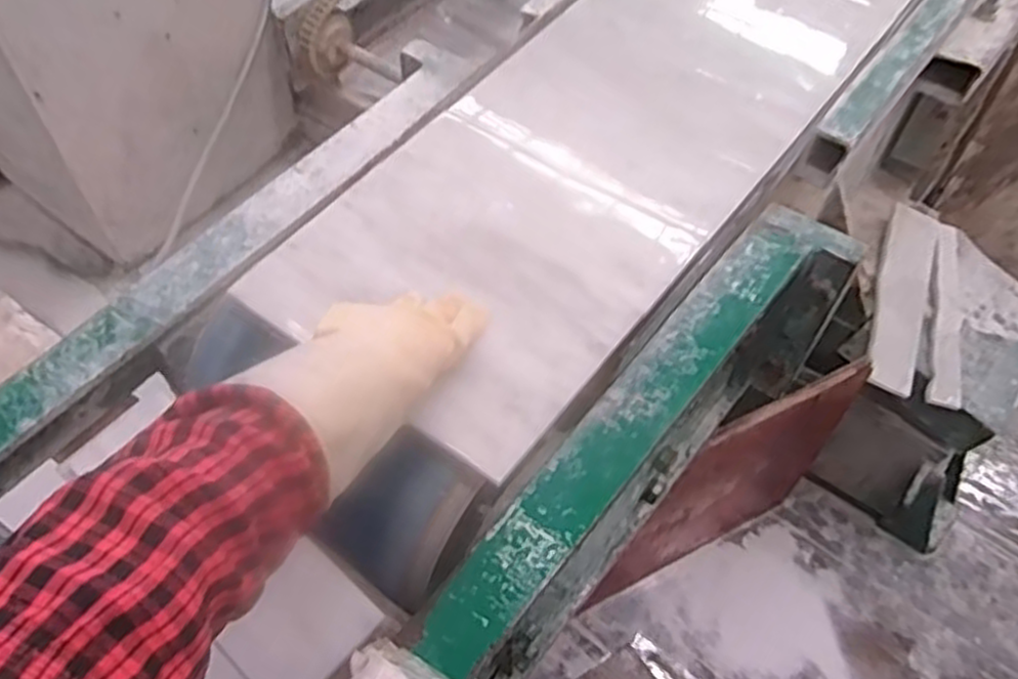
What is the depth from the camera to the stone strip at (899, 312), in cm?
106.7
